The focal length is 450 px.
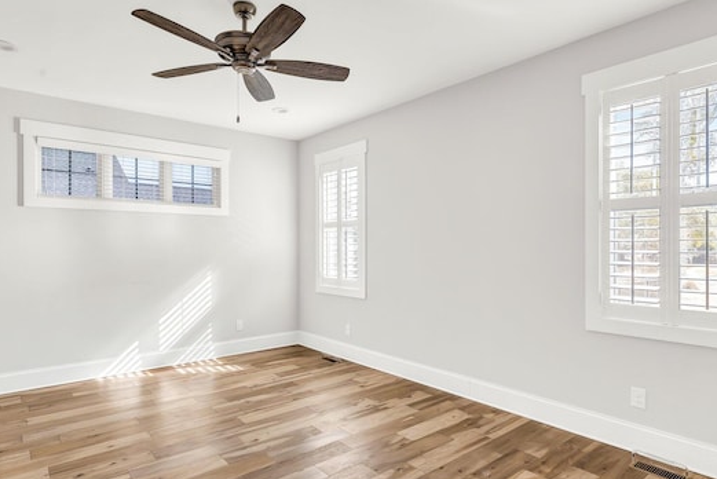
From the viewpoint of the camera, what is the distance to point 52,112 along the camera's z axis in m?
4.28

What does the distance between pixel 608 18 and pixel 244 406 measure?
12.9ft

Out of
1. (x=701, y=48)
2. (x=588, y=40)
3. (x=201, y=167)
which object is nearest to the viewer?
(x=701, y=48)

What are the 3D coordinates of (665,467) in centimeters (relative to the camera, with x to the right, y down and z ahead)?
(184, 137, 274)

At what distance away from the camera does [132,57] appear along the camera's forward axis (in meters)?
3.39

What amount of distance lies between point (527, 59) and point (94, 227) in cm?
434

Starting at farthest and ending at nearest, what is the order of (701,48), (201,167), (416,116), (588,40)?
(201,167), (416,116), (588,40), (701,48)

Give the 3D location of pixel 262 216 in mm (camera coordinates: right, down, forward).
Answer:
(-1257, -296, 5787)

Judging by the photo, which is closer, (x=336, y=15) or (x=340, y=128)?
(x=336, y=15)

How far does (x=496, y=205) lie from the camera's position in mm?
3762

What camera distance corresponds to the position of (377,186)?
16.1ft

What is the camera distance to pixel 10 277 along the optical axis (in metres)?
4.06

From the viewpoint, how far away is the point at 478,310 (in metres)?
3.89

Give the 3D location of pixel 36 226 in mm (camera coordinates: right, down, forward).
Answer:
(-3083, -126, 4208)

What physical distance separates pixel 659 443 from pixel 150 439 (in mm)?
3337

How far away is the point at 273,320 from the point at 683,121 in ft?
15.6

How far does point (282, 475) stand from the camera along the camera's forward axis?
2643 mm

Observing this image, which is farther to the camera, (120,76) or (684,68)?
(120,76)

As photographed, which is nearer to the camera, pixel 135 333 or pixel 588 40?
pixel 588 40

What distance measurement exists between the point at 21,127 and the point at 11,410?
2515 mm

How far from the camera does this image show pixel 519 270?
11.8 ft

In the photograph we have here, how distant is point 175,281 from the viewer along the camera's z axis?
5.03 metres

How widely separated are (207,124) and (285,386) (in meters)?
3.14
